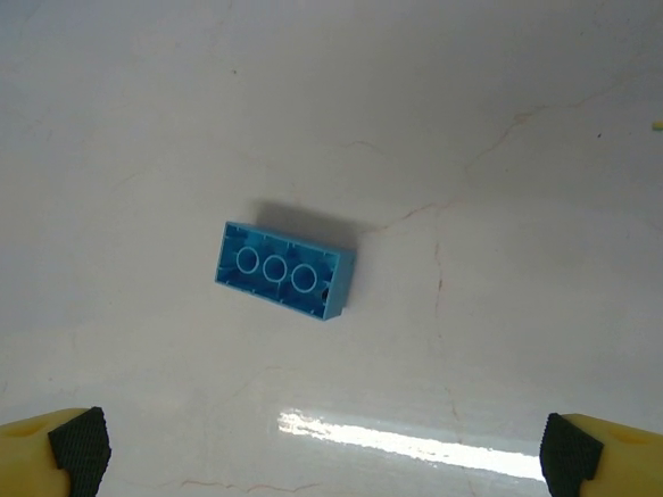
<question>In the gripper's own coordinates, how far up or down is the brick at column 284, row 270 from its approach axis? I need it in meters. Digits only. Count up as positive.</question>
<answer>-0.023</answer>
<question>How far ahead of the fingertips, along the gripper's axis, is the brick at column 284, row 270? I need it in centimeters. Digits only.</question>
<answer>12.4</answer>
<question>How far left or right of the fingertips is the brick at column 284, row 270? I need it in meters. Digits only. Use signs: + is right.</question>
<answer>-0.019</answer>
